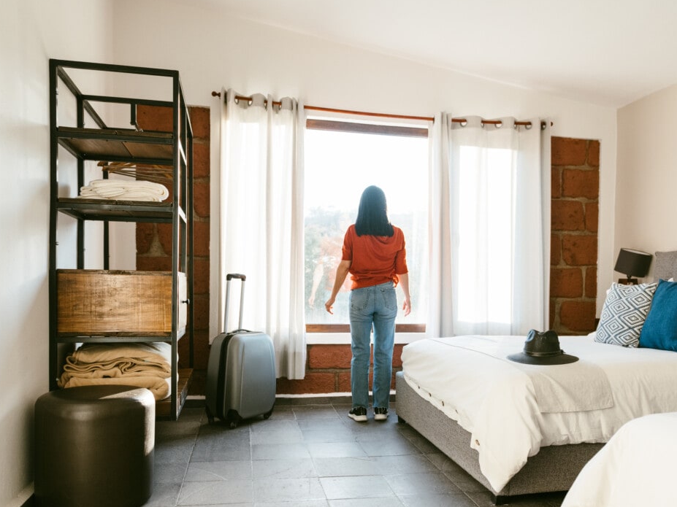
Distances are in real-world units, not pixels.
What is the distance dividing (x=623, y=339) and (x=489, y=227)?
159cm

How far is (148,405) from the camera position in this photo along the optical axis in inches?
92.3

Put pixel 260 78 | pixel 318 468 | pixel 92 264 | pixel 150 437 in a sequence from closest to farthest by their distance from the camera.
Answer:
pixel 150 437, pixel 318 468, pixel 92 264, pixel 260 78

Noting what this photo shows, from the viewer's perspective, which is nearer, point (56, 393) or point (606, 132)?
point (56, 393)

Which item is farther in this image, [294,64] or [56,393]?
[294,64]

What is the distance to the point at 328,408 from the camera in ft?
13.3

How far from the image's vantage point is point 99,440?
2.19 meters

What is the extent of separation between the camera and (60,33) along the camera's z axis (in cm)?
282

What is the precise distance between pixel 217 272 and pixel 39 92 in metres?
1.83

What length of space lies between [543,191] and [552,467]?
2.69 metres

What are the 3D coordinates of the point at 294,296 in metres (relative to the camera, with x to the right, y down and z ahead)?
(-0.31, 0.31, 4.12)

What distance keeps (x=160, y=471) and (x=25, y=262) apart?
1146mm

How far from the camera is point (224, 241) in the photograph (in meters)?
4.04

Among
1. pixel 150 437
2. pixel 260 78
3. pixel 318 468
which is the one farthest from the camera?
pixel 260 78

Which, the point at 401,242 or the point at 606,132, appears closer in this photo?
the point at 401,242

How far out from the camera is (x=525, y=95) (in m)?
4.61

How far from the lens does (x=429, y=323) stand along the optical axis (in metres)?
4.28

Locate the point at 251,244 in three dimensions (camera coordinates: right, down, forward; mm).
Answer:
(-607, -60, 4071)

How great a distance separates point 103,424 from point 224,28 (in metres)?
3.04

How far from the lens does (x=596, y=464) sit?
1.60m

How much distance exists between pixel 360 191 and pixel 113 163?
6.00 feet

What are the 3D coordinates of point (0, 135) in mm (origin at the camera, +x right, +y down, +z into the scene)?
(-1184, -414, 2088)

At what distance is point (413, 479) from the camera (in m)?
2.62
